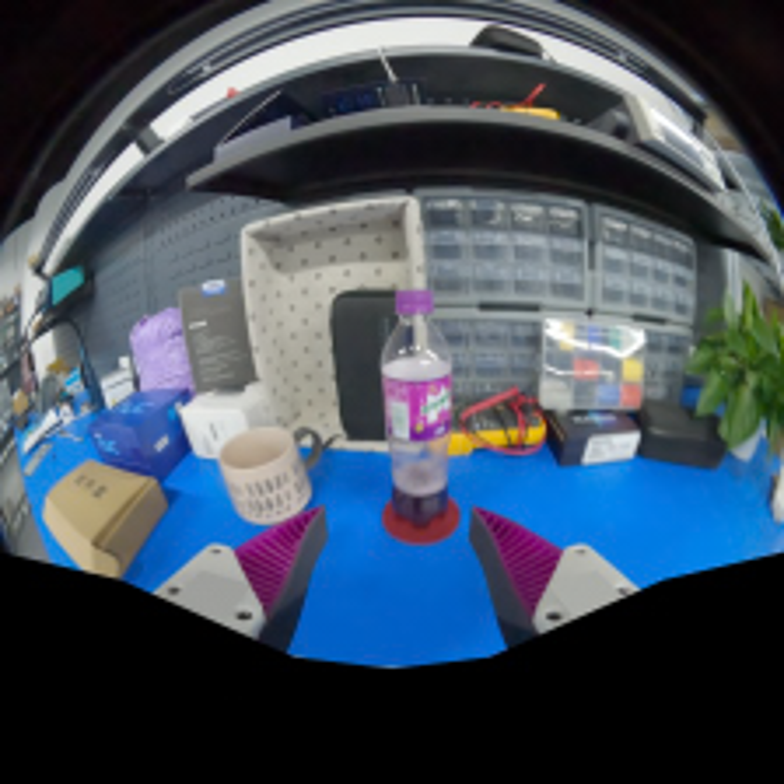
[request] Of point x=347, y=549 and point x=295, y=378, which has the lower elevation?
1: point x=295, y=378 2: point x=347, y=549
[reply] 2: point x=347, y=549
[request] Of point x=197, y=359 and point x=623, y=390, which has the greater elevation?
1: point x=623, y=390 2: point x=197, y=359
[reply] 2: point x=197, y=359
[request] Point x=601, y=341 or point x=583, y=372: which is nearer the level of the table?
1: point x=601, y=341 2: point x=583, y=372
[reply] 2: point x=583, y=372
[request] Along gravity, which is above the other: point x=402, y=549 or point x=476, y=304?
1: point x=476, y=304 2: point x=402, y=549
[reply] 1: point x=476, y=304
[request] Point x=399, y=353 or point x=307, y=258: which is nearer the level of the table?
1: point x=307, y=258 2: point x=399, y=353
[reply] 2: point x=399, y=353
